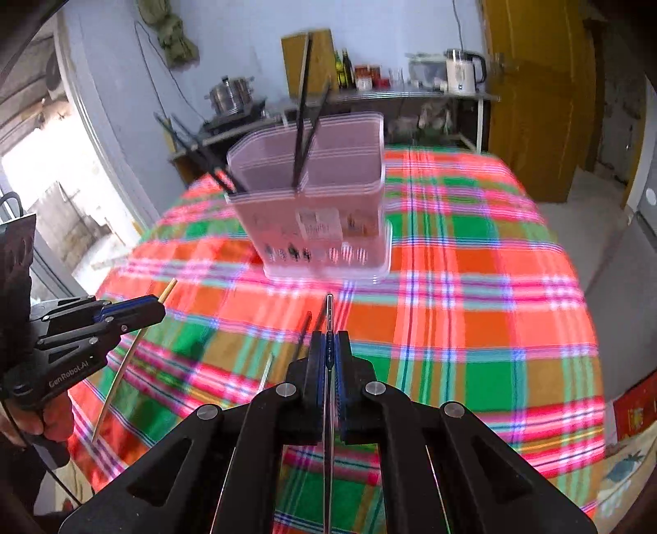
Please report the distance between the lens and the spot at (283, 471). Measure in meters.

about 0.153 m

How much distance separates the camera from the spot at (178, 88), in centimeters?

about 109.4 cm

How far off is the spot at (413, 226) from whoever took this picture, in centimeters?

about 29.6 cm

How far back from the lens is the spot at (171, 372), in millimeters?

about 228 mm

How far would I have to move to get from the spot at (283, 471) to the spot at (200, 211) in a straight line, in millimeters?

about 458 mm

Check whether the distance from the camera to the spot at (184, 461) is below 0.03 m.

nope

